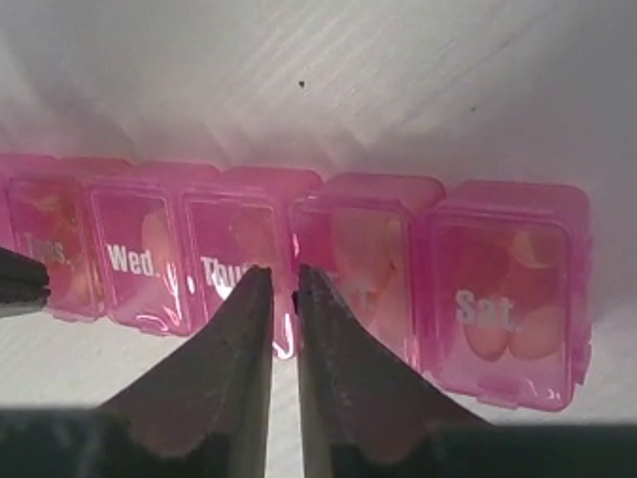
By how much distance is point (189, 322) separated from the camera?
173 mm

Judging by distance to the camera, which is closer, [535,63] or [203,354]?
[203,354]

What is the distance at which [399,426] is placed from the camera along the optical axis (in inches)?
2.84

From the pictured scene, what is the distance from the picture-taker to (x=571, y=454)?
0.106 ft

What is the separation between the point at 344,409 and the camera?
0.255 ft

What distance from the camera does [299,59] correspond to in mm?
170

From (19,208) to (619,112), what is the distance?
14.3 cm

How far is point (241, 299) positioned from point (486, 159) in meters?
0.07

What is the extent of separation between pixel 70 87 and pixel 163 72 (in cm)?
3.4

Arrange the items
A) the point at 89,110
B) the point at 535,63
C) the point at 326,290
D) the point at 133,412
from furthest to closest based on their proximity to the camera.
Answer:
1. the point at 89,110
2. the point at 535,63
3. the point at 326,290
4. the point at 133,412

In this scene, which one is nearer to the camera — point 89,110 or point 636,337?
point 636,337

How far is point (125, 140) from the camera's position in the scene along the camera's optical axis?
0.658ft

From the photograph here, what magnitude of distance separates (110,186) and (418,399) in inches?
4.36

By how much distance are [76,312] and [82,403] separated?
7.8 centimetres

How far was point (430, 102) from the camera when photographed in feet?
0.53

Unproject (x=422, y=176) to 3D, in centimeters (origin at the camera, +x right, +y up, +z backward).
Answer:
(2.3, 1.4, -16.4)

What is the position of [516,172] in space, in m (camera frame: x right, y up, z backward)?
(0.042, 0.015, -0.158)

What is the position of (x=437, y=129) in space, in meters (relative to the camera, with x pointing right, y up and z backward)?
(0.026, 0.025, -0.162)

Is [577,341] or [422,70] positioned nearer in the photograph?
[577,341]

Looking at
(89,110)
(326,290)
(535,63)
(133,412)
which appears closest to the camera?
(133,412)

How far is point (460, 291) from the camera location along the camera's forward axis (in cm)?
14.0

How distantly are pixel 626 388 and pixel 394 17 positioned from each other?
0.10 metres

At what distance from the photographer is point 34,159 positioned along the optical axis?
203 mm
